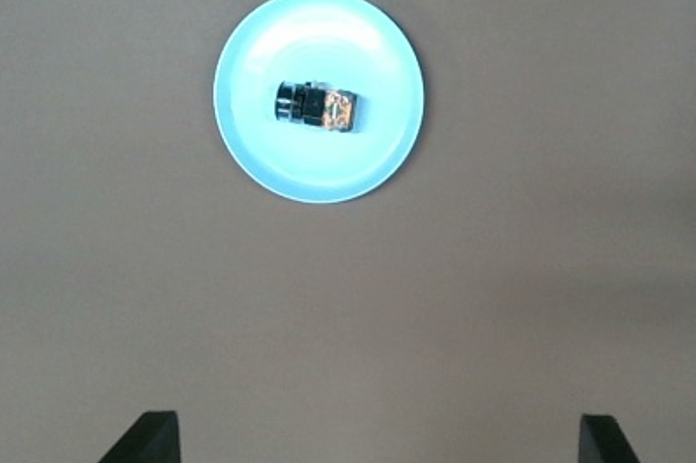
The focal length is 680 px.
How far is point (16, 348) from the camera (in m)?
0.67
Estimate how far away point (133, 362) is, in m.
0.66
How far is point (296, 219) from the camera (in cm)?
63.0
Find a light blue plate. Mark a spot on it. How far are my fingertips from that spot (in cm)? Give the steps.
Where the fingertips would meet: at (379, 452), depth ≈ 16.4 cm
Light blue plate: at (329, 39), depth ≈ 59.8 cm
Forward = object depth - fingertip depth = 59.8 - 16.4 = 43.4 cm
Right of the fingertips ≈ -7.1 cm
Down from the fingertips ≈ -20.1 cm
Straight-line distance = √(forward² + right² + down²) = √(43.4² + (-7.1)² + (-20.1)²) = 48.4 cm
